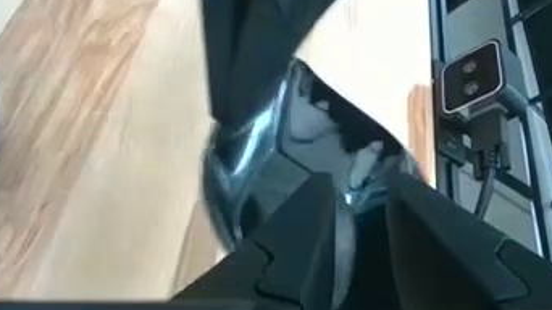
Out of the spot at (233,4) and the spot at (49,70), closest to the camera is the spot at (233,4).
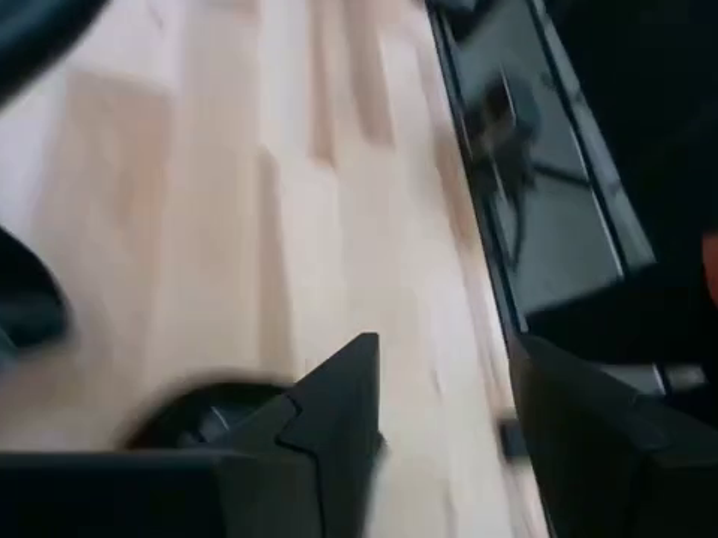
Out of the spot at (491,325) and the spot at (159,374), closest to the camera is the spot at (159,374).
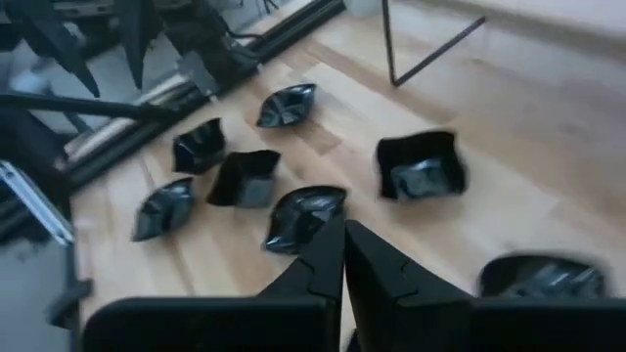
Out of the spot at (169,241) and the spot at (570,198), closest to the camera is the spot at (570,198).
